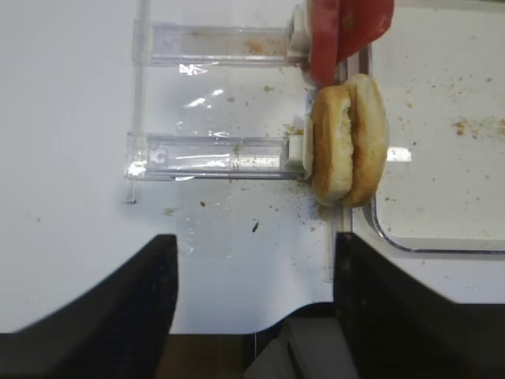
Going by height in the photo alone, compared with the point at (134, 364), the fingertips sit higher.
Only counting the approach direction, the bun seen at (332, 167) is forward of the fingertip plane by 12.8 cm.
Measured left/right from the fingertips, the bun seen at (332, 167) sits 5.1 cm to the right.
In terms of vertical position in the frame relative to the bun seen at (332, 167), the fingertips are further down.
